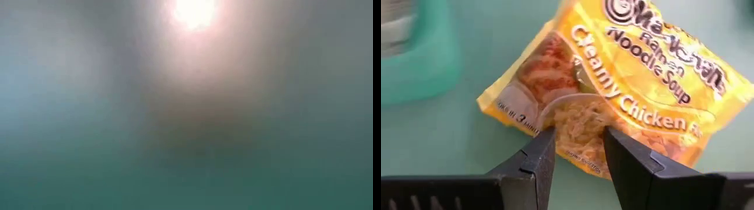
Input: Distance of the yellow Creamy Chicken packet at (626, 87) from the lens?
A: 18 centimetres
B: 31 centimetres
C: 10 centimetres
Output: C: 10 centimetres
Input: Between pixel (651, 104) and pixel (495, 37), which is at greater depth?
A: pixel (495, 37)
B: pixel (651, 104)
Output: A: pixel (495, 37)
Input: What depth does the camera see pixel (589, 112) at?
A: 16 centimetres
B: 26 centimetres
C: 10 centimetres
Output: C: 10 centimetres
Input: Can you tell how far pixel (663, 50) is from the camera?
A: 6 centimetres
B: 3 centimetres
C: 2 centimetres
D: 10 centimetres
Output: D: 10 centimetres
